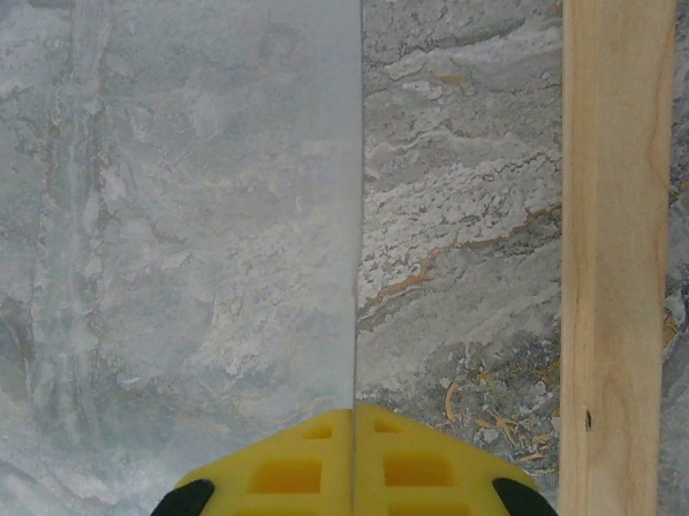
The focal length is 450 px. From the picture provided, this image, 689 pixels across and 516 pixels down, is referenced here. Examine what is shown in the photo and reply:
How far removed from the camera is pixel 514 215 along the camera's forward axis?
0.126m

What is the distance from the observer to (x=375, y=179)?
0.455 ft

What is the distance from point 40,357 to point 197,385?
8.7 centimetres

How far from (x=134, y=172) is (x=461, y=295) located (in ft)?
0.422

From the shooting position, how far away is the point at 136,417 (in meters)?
0.189

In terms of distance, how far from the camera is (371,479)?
6.4cm

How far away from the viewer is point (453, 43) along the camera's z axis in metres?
0.125

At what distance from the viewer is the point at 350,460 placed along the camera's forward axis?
69mm

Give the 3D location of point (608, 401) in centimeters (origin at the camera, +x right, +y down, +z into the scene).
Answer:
(6.6, 3.6, 11.2)

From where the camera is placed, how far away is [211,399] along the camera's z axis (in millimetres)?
173

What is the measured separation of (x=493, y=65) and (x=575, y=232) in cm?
5.0

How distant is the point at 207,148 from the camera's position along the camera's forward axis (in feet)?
0.518

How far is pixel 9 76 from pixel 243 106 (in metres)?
0.115

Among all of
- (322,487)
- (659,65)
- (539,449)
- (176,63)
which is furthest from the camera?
(176,63)

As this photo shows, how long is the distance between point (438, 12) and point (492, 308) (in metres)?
0.086

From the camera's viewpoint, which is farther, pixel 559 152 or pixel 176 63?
pixel 176 63

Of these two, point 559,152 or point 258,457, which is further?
point 559,152

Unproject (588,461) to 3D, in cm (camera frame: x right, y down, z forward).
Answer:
(6.3, 5.3, 11.5)

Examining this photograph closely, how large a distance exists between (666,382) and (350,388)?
91 mm

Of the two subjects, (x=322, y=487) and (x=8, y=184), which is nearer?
(x=322, y=487)

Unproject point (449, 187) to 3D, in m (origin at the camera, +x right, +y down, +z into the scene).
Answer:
(0.031, -0.021, 0.131)

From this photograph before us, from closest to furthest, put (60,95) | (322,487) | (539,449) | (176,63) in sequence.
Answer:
(322,487) → (539,449) → (176,63) → (60,95)

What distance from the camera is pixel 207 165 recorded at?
159 millimetres
